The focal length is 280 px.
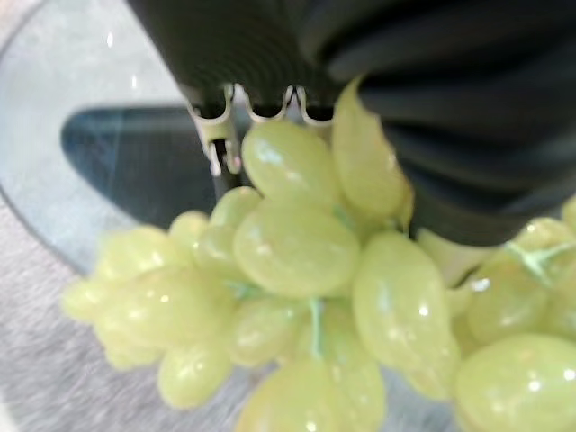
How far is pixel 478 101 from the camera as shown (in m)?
0.041

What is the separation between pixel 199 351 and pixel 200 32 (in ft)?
0.290

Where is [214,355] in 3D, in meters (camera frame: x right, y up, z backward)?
(-0.027, -0.042, -0.093)

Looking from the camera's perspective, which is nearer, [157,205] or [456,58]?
[456,58]

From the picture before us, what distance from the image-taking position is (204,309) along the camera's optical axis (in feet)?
0.279

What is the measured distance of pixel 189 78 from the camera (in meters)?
0.077

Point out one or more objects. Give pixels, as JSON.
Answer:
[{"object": "grapes", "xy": [306, 297]}]

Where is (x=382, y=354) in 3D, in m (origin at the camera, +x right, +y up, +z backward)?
(0.022, -0.031, -0.071)

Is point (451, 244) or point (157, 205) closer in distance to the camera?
point (451, 244)

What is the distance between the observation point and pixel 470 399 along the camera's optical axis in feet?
0.240

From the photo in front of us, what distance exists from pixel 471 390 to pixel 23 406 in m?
0.716

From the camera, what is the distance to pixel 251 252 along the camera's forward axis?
0.075m

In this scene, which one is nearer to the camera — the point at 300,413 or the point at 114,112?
the point at 300,413

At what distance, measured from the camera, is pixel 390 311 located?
70mm

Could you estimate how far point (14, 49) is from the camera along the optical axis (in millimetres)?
291

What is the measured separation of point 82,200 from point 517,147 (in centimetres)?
30.9

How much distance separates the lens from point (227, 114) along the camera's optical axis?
10.4 centimetres
